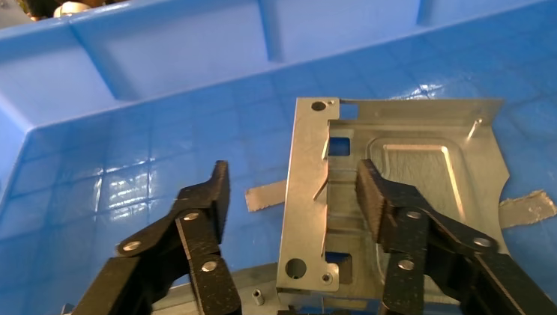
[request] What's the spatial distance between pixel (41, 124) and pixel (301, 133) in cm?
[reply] 23.9
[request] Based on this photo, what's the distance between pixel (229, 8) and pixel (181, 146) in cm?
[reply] 10.6
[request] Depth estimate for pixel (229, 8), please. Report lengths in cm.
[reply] 23.4
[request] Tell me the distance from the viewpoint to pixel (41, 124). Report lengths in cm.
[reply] 27.5
